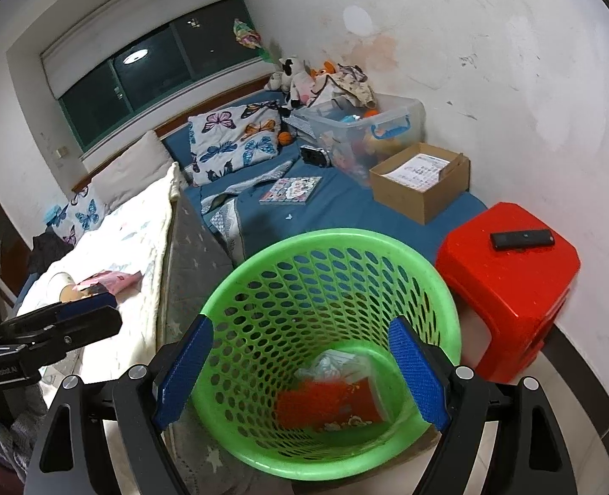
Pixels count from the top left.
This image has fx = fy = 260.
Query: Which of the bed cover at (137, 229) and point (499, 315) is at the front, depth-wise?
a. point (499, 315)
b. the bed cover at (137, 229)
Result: a
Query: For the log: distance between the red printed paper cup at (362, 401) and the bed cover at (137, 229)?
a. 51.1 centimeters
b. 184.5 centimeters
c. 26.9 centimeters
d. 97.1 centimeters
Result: a
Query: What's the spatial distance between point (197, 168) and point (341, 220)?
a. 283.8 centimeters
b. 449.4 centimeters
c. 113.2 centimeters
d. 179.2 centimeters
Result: c
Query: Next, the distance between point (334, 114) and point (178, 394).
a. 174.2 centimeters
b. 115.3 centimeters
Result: b
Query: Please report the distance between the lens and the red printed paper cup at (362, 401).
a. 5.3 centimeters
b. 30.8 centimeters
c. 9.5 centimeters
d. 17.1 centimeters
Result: b
